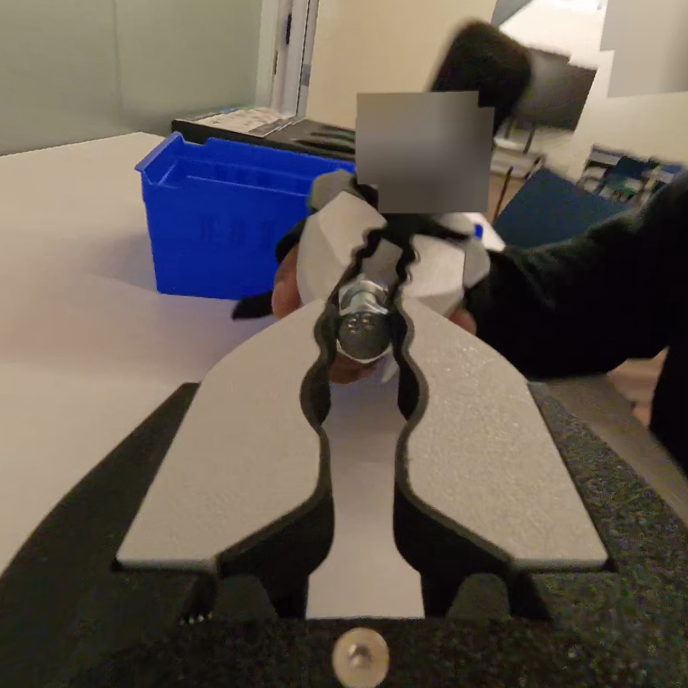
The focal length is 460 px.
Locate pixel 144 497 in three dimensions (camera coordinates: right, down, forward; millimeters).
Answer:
(-31, 24, 73)

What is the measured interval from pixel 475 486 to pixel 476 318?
1.052 feet

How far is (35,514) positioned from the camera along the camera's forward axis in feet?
0.655

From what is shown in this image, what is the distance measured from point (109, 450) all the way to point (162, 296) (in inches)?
7.03

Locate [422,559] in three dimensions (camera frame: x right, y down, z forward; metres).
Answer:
(0.012, 0.034, 0.072)

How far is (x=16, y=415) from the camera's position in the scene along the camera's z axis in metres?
0.247

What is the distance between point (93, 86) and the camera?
33.64 inches

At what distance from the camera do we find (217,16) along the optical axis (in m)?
1.350

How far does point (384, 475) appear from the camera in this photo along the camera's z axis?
250 mm

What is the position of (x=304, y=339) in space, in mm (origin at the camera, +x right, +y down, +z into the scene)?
(-9, -1, 110)

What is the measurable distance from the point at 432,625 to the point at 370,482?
195 mm

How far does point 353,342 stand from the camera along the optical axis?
0.133 meters

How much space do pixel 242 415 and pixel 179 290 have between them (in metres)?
0.331

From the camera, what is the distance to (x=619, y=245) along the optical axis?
0.382 m

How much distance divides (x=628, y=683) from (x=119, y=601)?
0.060m

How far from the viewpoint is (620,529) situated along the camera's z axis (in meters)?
0.066

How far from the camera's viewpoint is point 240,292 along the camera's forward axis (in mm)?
402
